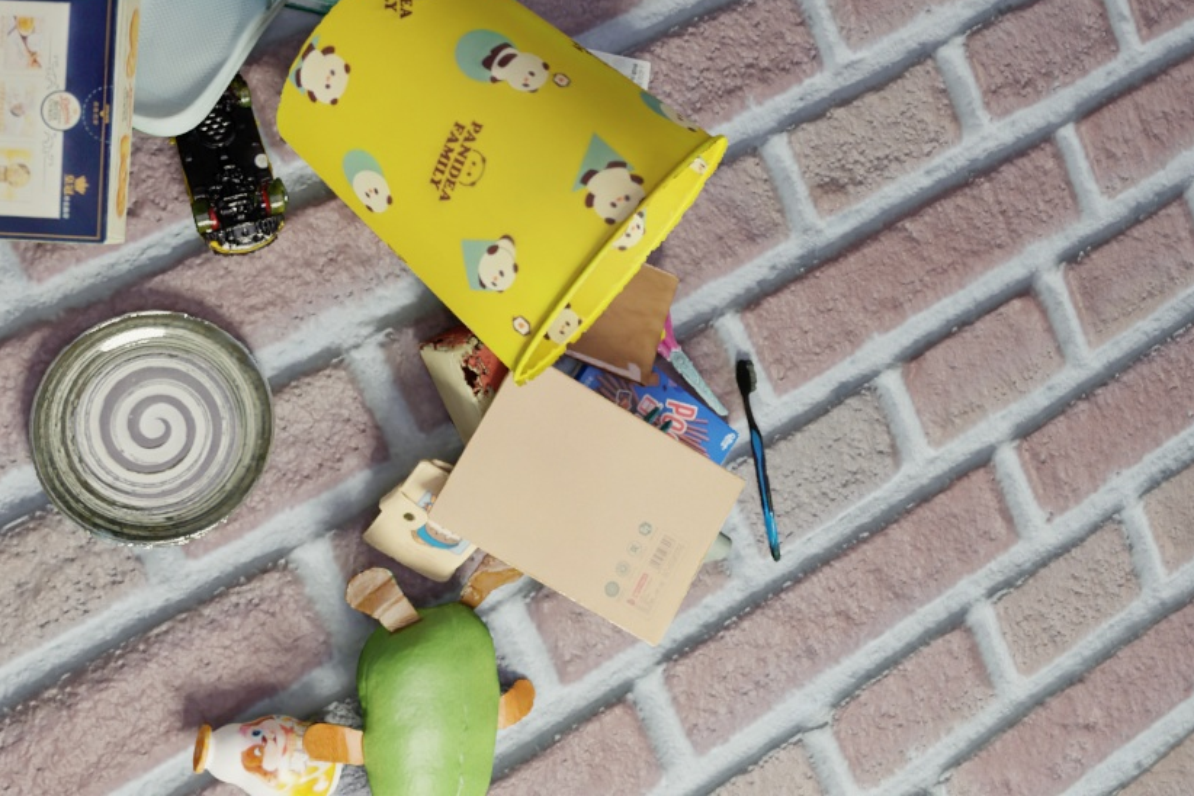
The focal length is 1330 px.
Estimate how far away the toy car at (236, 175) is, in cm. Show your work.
Endpoints: (220, 97), (273, 242)
Actual size ~ 11.7 cm
Size in the image = sqrt((273 - 220)**2 + (242 - 97)**2) = 154 px
Distance = focal length * actual size / size in the image = 1330 * 11.7 / 154 = 101.0 cm
